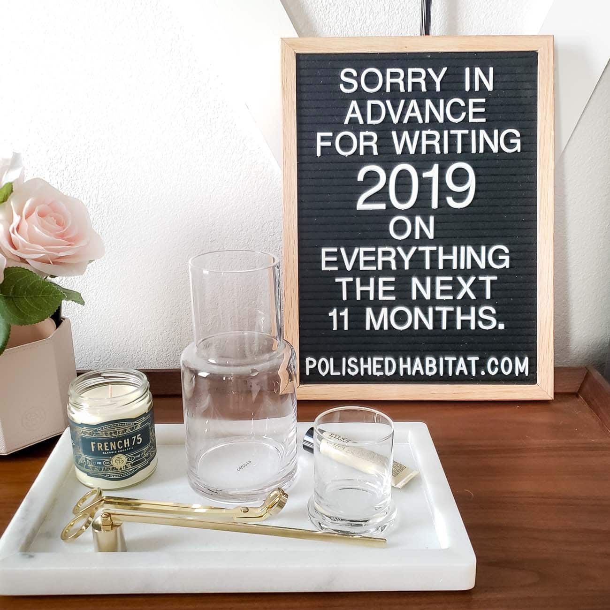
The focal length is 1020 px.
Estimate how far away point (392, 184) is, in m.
1.069
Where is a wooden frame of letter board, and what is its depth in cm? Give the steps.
Position in the image: (543, 211)
Edge pixels: (414, 38), (447, 397)
Size in pixels = √((447 - 414)² + (397 - 38)²) = 361 px
Actual size ≈ 37.6 cm
Depth = focal length · actual size / size in pixels = 1020 · 37.6 / 361 = 106.2 cm
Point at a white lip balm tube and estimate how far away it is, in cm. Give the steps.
Position in the image: (358, 457)
Edge pixels: (304, 436), (412, 477)
Size in pixels = √((412 - 304)² + (477 - 436)²) = 116 px
Actual size ≈ 10.4 cm
Depth = focal length · actual size / size in pixels = 1020 · 10.4 / 116 = 91.4 cm
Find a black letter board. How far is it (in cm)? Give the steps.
Position in the image: (420, 217)
Edge pixels: (412, 39), (427, 398)
Size in pixels = √((427 - 412)² + (398 - 39)²) = 359 px
Actual size ≈ 37.7 cm
Depth = focal length · actual size / size in pixels = 1020 · 37.7 / 359 = 107.1 cm
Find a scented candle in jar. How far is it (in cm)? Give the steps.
Position in the image: (111, 428)
Edge pixels: (108, 369), (116, 488)
Size in pixels = √((116 - 108)² + (488 - 369)²) = 119 px
Actual size ≈ 10.8 cm
Depth = focal length · actual size / size in pixels = 1020 · 10.8 / 119 = 92.6 cm
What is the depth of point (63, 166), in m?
1.100
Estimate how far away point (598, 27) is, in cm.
105.1
